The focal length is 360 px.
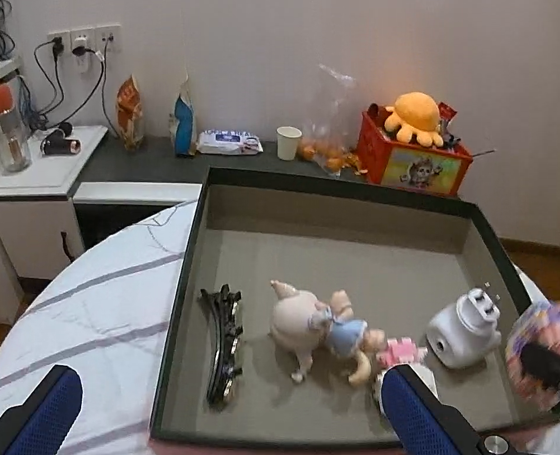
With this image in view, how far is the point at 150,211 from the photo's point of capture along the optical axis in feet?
2.956

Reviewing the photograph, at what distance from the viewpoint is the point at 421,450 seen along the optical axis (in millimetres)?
78

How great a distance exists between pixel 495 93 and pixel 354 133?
23.29 inches

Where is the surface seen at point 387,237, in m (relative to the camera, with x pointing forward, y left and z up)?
(0.364, -0.112, -0.008)

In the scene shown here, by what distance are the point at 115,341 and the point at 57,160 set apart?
0.901 meters

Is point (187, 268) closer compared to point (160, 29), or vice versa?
point (187, 268)

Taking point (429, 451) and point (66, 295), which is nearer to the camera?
point (429, 451)

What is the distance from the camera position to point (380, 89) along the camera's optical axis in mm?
1109

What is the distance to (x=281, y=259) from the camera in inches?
12.68

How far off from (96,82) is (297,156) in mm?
690

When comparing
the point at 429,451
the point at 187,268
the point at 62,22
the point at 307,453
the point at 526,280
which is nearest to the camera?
the point at 429,451

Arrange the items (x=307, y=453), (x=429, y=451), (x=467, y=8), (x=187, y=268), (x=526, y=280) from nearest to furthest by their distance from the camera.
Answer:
(x=429, y=451) < (x=307, y=453) < (x=187, y=268) < (x=526, y=280) < (x=467, y=8)

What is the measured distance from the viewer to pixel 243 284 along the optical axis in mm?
293

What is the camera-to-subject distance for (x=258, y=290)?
29.1 centimetres

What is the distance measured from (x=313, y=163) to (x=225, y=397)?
0.966 meters

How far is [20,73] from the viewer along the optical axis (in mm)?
911

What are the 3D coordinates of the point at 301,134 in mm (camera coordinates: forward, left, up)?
(1100, -71, 289)

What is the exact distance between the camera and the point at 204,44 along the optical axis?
98.0 cm

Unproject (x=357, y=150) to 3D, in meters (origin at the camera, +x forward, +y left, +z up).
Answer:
(1.196, -0.267, 0.263)

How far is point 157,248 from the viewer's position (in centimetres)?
31.3

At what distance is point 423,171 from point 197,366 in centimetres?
100.0

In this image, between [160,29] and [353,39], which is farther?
[353,39]

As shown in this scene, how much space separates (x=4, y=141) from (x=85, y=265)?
2.715 feet
